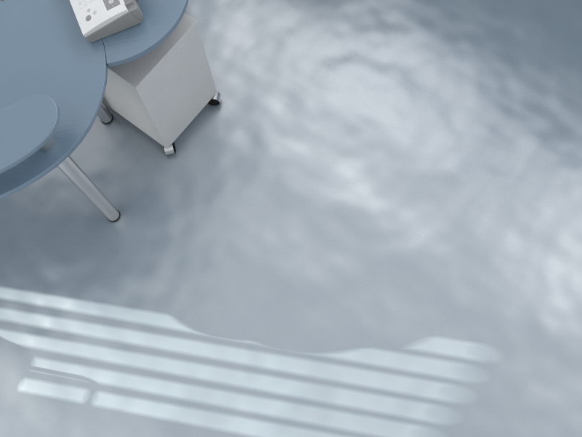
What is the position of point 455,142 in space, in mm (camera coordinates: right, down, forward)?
(733, -339, 2898)

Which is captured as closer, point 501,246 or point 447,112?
point 501,246

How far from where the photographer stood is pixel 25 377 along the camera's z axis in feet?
8.63

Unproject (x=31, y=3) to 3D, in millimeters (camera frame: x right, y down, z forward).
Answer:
(-933, -774, 2305)

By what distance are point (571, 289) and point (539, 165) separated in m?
0.55

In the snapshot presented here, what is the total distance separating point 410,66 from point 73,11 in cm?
152

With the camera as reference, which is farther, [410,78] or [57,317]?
[410,78]

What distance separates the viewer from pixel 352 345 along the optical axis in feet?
8.63

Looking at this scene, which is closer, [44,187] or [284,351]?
[284,351]

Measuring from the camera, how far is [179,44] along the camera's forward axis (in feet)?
7.98

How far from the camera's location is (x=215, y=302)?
2704 mm

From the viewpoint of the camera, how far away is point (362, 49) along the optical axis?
3066 mm

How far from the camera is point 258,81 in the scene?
3031 millimetres

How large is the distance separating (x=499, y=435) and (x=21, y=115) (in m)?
2.08

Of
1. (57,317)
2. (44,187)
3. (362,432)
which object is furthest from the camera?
(44,187)

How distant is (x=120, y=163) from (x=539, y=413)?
2.05 metres

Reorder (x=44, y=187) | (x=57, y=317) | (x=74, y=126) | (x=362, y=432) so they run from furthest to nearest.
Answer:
1. (x=44, y=187)
2. (x=57, y=317)
3. (x=362, y=432)
4. (x=74, y=126)

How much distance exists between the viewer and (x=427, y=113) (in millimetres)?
2946

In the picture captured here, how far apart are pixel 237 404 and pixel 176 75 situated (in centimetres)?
133

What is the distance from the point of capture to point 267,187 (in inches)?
113

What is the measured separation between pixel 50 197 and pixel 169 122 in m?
0.67

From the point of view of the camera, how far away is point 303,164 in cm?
289

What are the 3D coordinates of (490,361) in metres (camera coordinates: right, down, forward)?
(0.80, 0.57, 2.59)
